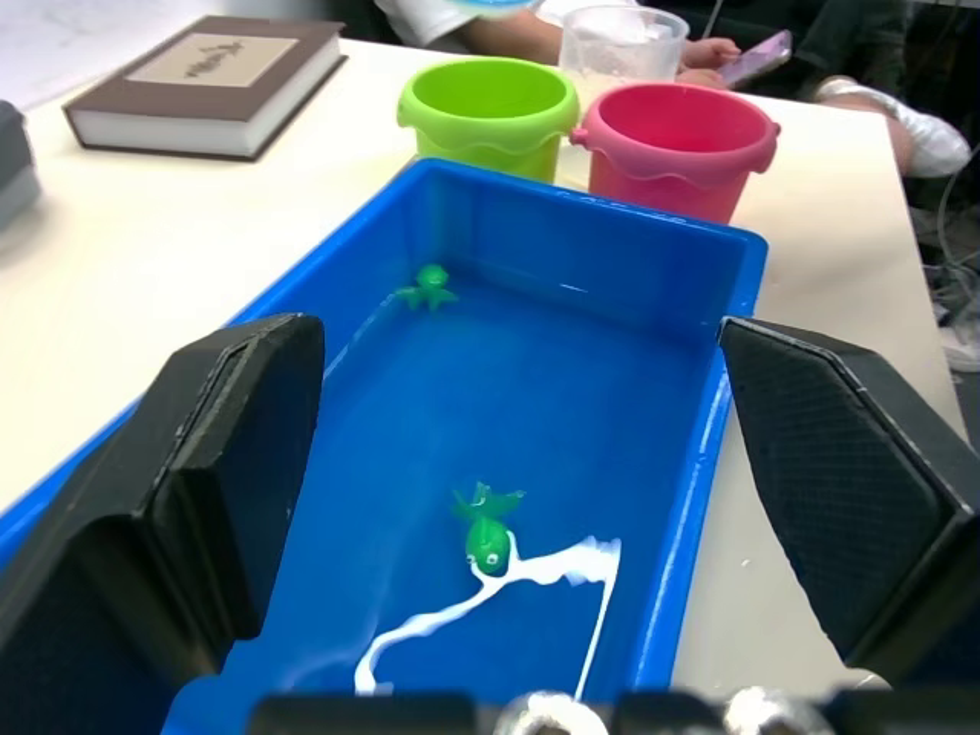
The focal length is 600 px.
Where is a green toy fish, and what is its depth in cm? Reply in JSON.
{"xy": [487, 542], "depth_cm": 23.5}
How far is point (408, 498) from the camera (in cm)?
25.3
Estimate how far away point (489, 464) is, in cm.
26.6
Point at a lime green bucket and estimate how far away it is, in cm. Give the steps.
Location: (515, 129)
Opposite edges: (402, 94), (570, 128)
Span in the image = √((570 - 402)² + (128 - 94)²) = 171 px
Real span ≈ 10.4 cm
Distance from the camera = focal length × real span / span in the image = 600 × 10.4 / 171 = 36.5 cm
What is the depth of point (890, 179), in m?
0.495
